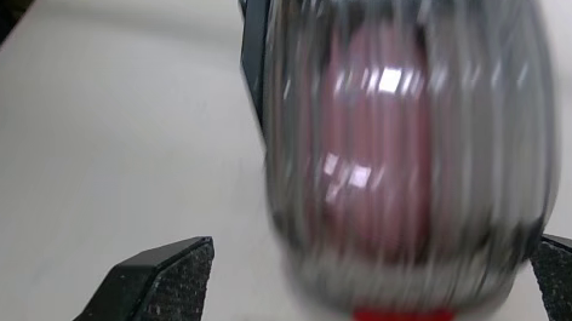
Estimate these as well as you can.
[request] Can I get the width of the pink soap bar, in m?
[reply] about 0.019 m
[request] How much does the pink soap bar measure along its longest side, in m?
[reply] about 0.042 m
